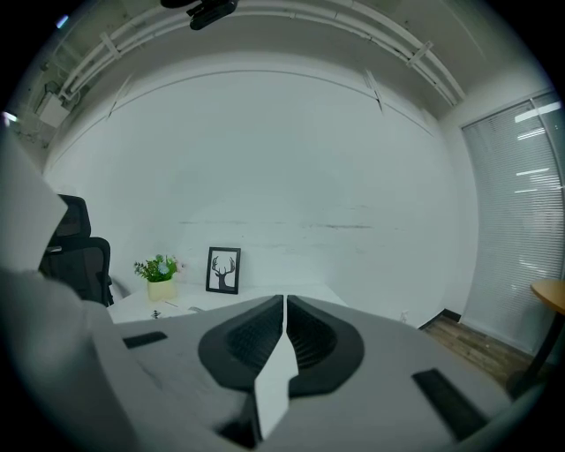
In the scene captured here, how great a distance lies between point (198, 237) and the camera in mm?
579

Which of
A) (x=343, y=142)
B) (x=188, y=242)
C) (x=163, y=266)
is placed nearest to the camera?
(x=163, y=266)

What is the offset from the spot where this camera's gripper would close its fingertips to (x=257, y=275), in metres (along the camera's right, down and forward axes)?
(-0.120, 0.173, 0.503)

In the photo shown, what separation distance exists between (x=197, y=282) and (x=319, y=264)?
2.033 ft

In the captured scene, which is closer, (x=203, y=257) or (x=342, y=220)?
(x=203, y=257)

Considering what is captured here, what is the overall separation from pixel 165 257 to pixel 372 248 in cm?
113.3

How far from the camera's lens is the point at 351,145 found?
0.676 metres

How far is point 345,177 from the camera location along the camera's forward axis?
0.667 m

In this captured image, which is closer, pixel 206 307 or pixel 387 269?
pixel 206 307

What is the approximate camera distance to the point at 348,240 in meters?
0.664

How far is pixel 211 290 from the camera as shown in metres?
0.524

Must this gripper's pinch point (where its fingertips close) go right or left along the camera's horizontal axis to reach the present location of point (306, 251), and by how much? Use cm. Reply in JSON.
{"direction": "right", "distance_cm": 11.8}

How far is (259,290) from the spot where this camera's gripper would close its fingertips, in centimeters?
53.4

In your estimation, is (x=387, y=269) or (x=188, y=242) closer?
(x=188, y=242)

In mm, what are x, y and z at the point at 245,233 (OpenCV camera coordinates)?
(-177, 23, 607)

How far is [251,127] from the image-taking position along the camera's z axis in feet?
1.991

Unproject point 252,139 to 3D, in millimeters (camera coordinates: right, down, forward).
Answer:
(-161, -466, 609)

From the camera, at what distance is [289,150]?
631 mm

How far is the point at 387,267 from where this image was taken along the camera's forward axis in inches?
27.42

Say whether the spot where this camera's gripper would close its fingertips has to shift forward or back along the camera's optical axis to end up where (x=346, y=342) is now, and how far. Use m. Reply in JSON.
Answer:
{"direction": "back", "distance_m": 0.061}

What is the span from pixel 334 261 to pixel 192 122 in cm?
112.9

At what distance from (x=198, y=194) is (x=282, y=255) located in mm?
512

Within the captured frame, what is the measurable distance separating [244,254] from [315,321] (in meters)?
0.578

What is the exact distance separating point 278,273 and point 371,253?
53.5 cm

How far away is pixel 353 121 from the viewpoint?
2.241 ft

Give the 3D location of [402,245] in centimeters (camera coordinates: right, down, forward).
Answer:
(78.5, 11.5, 71.3)

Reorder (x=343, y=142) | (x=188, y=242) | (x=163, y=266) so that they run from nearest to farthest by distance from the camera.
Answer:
1. (x=163, y=266)
2. (x=188, y=242)
3. (x=343, y=142)
